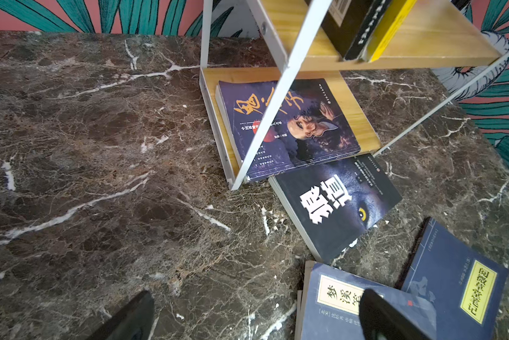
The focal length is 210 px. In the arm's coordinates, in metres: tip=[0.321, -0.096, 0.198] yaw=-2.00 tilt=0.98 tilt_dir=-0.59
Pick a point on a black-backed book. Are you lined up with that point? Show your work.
Black-backed book: pixel (353, 17)
Where the gripper would land if it went straight down: (216, 303)
Gap right in the picture ≈ 0.054 m
Gap up in the picture ≈ 0.149 m
Picture right, in the arm's axes = (cos(yaw), sin(yaw)) = (cos(-2.00), sin(-2.00)) = (-0.416, -0.909)
Picture up, in the arm's axes = (-sin(yaw), cos(yaw)) = (0.909, -0.416)
Move = gap right · picture right + gap up · picture up = 0.054 · (-0.416, -0.909) + 0.149 · (0.909, -0.416) = (0.113, -0.111) m
New position = tip + move = (0.321, -0.096) + (0.113, -0.111) = (0.434, -0.207) m
Distance to move = √(0.113² + (-0.111)²) = 0.158 m
Lined up (within 0.02 m)? 0.158 ≥ 0.02, so no
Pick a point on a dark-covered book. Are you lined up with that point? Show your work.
Dark-covered book: pixel (336, 196)
Where the gripper would land if it went straight down: (216, 303)
Gap right in the picture ≈ 0.181 m
Gap up in the picture ≈ 0.142 m
Picture right, in the arm's axes = (cos(yaw), sin(yaw)) = (cos(-2.00), sin(-2.00)) = (-0.416, -0.909)
Picture up, in the arm's axes = (-sin(yaw), cos(yaw)) = (0.909, -0.416)
Move = gap right · picture right + gap up · picture up = 0.181 · (-0.416, -0.909) + 0.142 · (0.909, -0.416) = (0.054, -0.224) m
New position = tip + move = (0.321, -0.096) + (0.054, -0.224) = (0.375, -0.320) m
Distance to move = √(0.054² + (-0.224)²) = 0.230 m
Lined up (within 0.02 m)? 0.230 ≥ 0.02, so no
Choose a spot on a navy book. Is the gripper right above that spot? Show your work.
Navy book: pixel (309, 137)
Where the gripper would land if it went straight down: (216, 303)
Gap right in the picture ≈ 0.123 m
Gap up in the picture ≈ 0.215 m
Picture right, in the arm's axes = (cos(yaw), sin(yaw)) = (cos(-2.00), sin(-2.00)) = (-0.416, -0.909)
Picture up, in the arm's axes = (-sin(yaw), cos(yaw)) = (0.909, -0.416)
Move = gap right · picture right + gap up · picture up = 0.123 · (-0.416, -0.909) + 0.215 · (0.909, -0.416) = (0.144, -0.201) m
New position = tip + move = (0.321, -0.096) + (0.144, -0.201) = (0.465, -0.297) m
Distance to move = √(0.144² + (-0.201)²) = 0.247 m
Lined up (within 0.02 m)? 0.247 ≥ 0.02, so no
